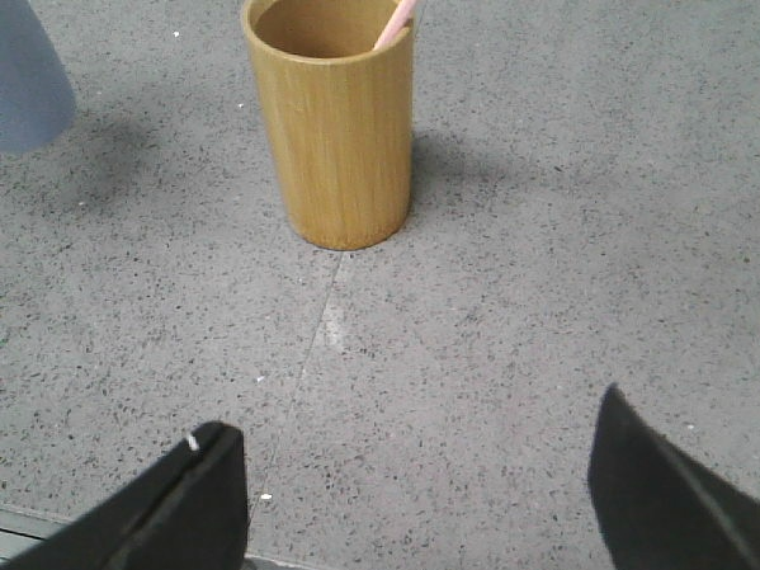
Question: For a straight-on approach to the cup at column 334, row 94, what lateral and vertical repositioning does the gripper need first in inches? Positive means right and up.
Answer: -1.4, 2.1

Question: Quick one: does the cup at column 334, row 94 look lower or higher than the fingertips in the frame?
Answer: higher

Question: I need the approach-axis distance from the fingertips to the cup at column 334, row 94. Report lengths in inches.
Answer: 8.0

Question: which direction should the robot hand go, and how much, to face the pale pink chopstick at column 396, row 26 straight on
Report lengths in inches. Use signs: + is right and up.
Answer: -0.3, 3.3

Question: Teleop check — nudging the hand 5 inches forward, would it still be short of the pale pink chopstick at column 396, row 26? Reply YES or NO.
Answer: YES

